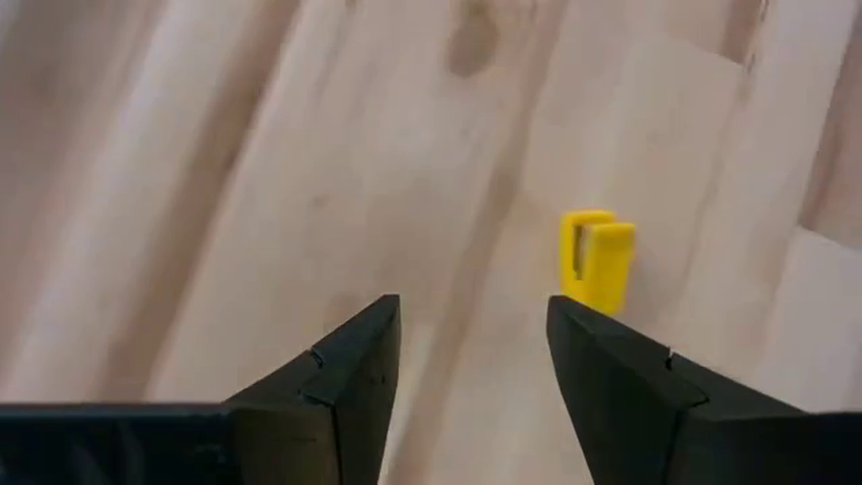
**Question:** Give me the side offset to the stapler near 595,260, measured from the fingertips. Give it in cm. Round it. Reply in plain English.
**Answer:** In the left-right direction, the stapler near 595,260 is displaced from the claw by 4 centimeters to the right.

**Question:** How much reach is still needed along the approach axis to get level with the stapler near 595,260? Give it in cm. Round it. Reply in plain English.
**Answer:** The remaining forward travel before the fingers are even with the stapler near 595,260 is 4 centimeters.

